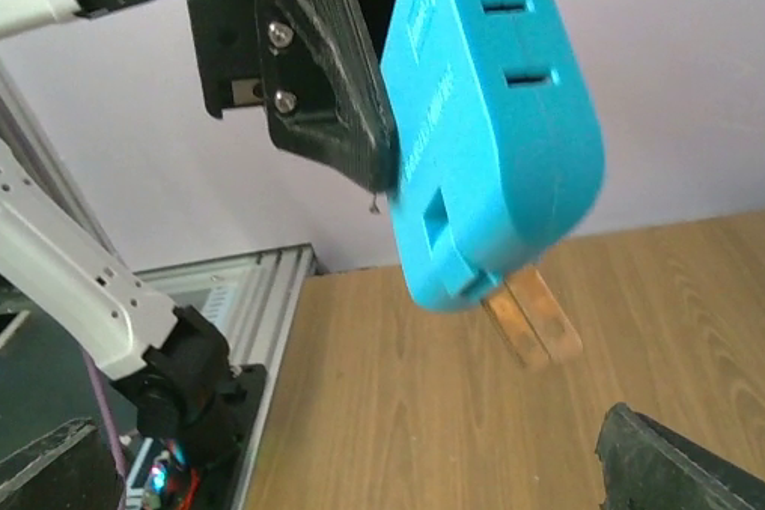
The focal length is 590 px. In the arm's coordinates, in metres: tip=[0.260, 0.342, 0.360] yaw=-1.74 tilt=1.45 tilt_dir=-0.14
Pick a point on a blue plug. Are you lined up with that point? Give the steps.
Blue plug: at (499, 133)
Spot straight below the gripper: below the image
Gap right in the image: about 0.031 m
Gap up in the image: about 0.014 m
Image right, in the arm's axes = (cos(yaw), sin(yaw)) = (cos(-1.74), sin(-1.74)) = (-0.168, -0.986)
Image up, in the arm's axes = (-sin(yaw), cos(yaw)) = (0.986, -0.168)
Move = gap right * image right + gap up * image up = 0.031 * (-0.168, -0.986) + 0.014 * (0.986, -0.168) = (0.009, -0.033) m
New position = tip + move = (0.260, 0.342) + (0.009, -0.033) = (0.269, 0.309) m
Length of the move = sqrt(0.009^2 + (-0.033)^2) = 0.034 m
Lined up (within 0.02 m)? 0.034 >= 0.02, so no
